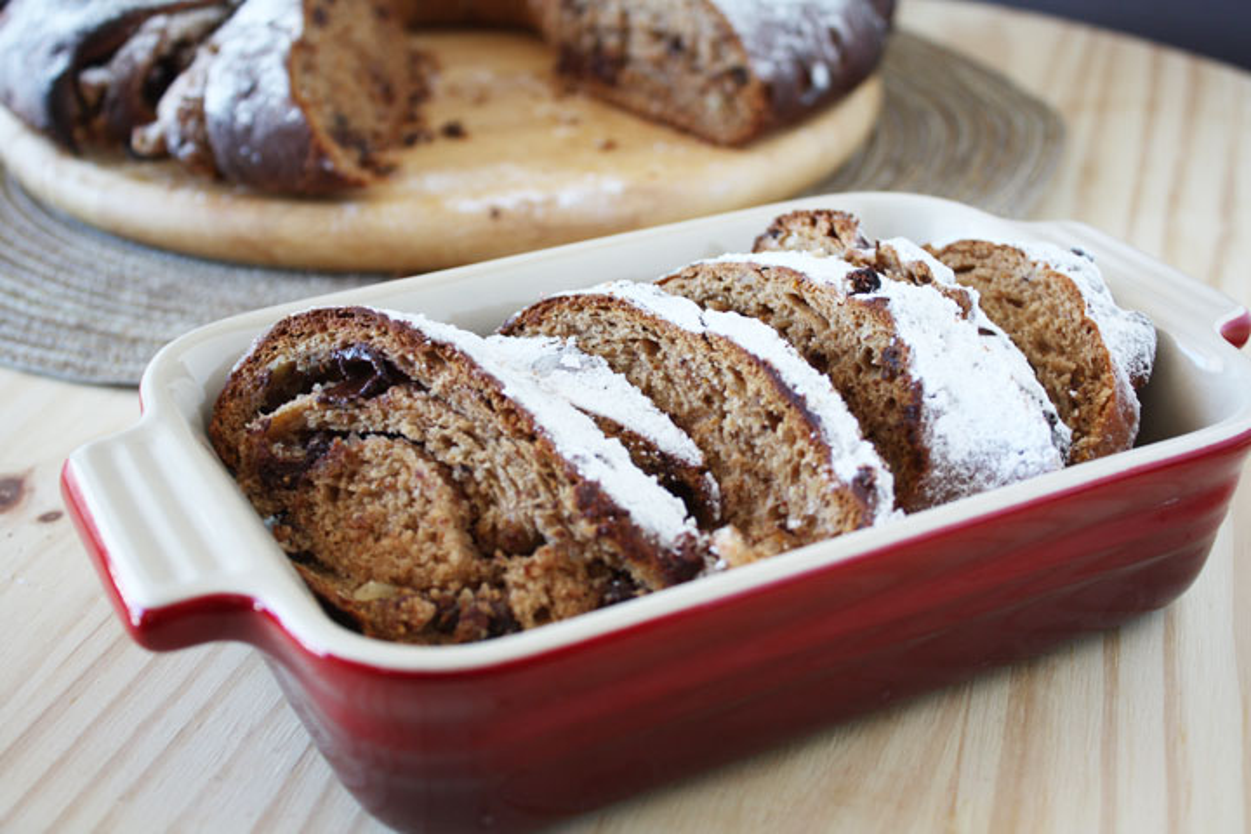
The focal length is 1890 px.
How far does the baking dish handle at pixel (165, 539) lie from the point of view of this shot?
(1) 43.8 cm
(2) 24.0 cm
1
